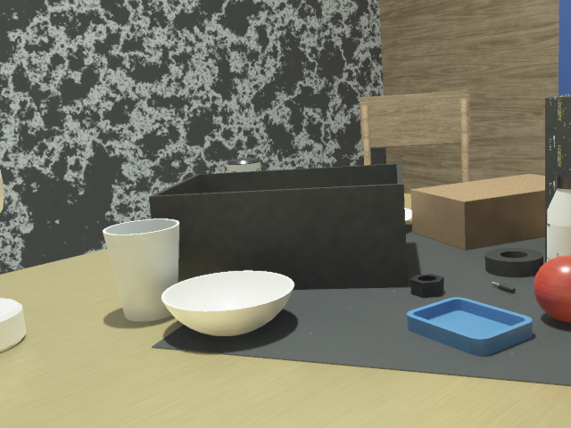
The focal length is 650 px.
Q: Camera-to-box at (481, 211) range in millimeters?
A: 893
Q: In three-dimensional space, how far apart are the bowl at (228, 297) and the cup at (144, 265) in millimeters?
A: 99
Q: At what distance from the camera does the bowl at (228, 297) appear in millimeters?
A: 716
